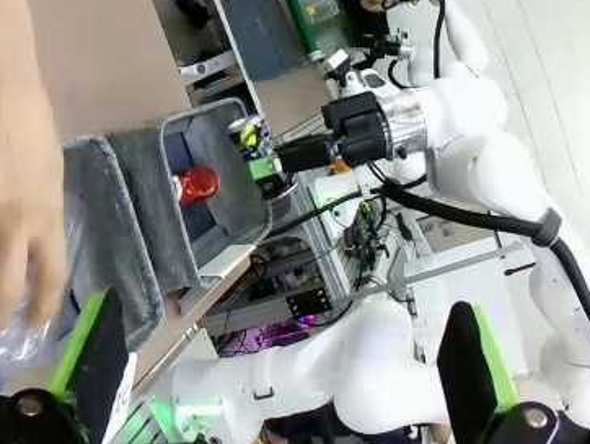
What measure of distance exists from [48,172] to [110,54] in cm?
53.5

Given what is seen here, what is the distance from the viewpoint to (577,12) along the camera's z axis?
2938 mm

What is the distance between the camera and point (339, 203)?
193.4 centimetres

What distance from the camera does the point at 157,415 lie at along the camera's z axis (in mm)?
912

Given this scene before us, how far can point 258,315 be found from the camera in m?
2.241

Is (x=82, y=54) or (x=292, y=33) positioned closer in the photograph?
(x=82, y=54)

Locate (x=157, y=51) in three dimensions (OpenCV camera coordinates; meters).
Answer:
(-0.232, -0.287, 0.952)

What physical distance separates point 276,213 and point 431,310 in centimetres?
64.3

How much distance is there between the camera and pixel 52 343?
0.567 meters

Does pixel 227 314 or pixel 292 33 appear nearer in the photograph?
pixel 292 33

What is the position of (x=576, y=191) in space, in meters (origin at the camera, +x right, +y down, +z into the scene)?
(1.683, -0.150, 3.268)

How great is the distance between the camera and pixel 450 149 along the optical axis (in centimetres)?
74.7

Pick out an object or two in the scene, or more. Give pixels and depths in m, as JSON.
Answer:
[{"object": "red can", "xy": [194, 188], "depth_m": 0.863}]

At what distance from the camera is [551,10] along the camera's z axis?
2.970 metres

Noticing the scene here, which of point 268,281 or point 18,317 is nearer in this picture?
point 18,317

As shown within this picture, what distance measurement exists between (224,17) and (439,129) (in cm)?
126.2

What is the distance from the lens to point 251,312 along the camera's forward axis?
2.242m

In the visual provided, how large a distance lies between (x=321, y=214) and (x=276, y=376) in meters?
1.112
